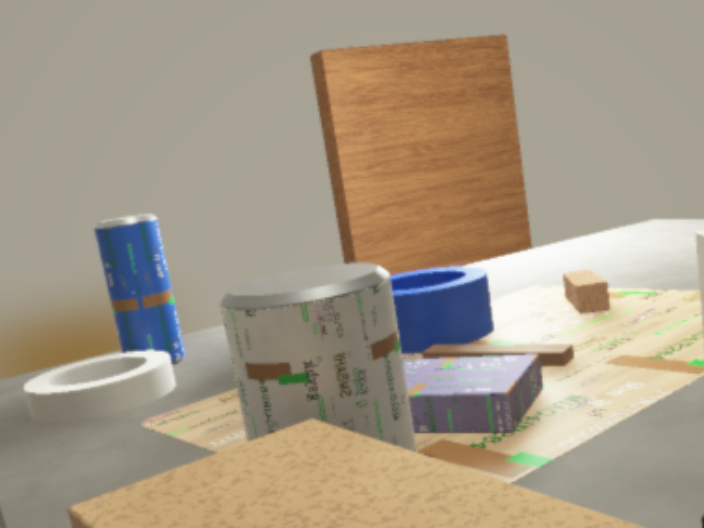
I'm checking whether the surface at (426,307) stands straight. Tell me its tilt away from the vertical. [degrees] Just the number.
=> 0
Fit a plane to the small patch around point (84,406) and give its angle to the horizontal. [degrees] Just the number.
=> 90
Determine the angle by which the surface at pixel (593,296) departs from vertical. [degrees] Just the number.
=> 0
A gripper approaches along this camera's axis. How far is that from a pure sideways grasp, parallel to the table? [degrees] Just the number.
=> 7
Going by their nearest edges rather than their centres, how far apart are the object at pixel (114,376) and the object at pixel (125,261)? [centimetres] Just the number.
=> 1.8
